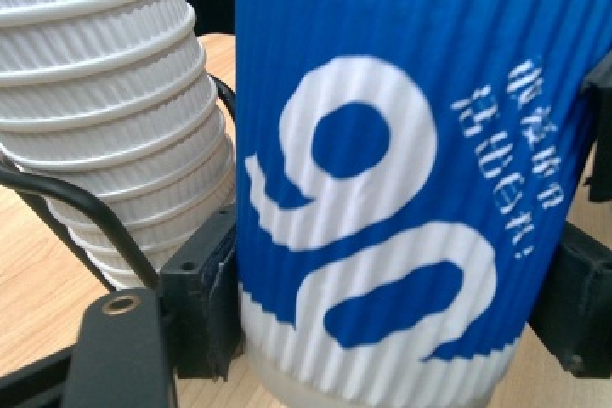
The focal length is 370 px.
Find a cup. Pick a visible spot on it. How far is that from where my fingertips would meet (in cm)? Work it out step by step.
Where the fingertips would meet: at (375, 225), depth ~ 11.2 cm
Cup: at (415, 111), depth ~ 4.7 cm
Ahead = object depth - fingertip depth = 4.7 - 11.2 = -6.5 cm
Right of the fingertips ~ -0.1 cm
Down from the fingertips ~ -1.8 cm
Distance = sqrt(ahead**2 + right**2 + down**2) = sqrt((-6.5)**2 + (-0.1)**2 + (-1.8)**2) = 6.7 cm
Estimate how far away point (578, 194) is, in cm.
28.6
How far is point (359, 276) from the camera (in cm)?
5.6
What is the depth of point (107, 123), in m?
0.11
